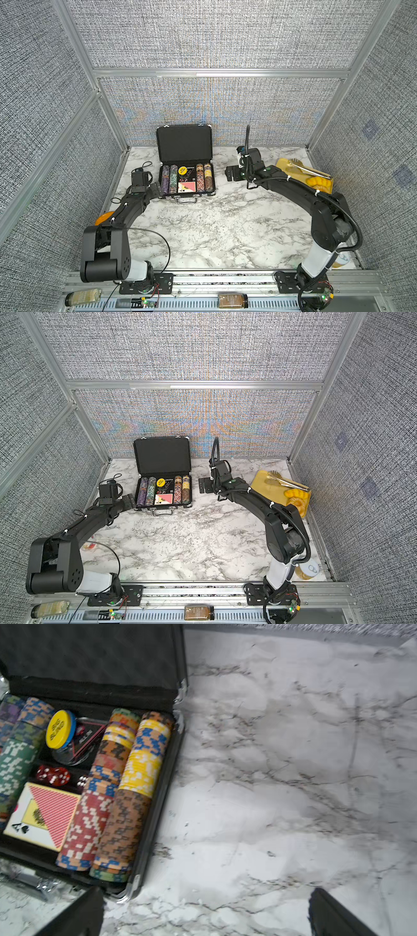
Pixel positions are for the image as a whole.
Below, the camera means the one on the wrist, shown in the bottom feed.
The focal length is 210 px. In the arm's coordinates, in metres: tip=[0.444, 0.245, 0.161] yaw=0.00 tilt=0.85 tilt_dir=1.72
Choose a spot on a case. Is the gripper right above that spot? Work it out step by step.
Case: pixel (81, 639)
Where the gripper would land: (232, 886)
Error right in the picture ≈ -0.162 m
Error up in the picture ≈ 0.253 m
Picture right, in the arm's axes = (cos(yaw), sin(yaw)) = (cos(0.00), sin(0.00)) = (1.000, 0.000)
Picture up, in the arm's axes = (-sin(yaw), cos(yaw)) = (0.000, 1.000)
Move = error right × picture right + error up × picture up = -0.162 × (1.000, 0.000) + 0.253 × (0.000, 1.000) = (-0.162, 0.253) m
Goal = tip + move = (0.444, 0.245) + (-0.162, 0.253) = (0.282, 0.498) m
Distance to move = √((-0.162)² + 0.253²) = 0.300 m
Lined up (within 0.02 m)? 0.300 ≥ 0.02, so no
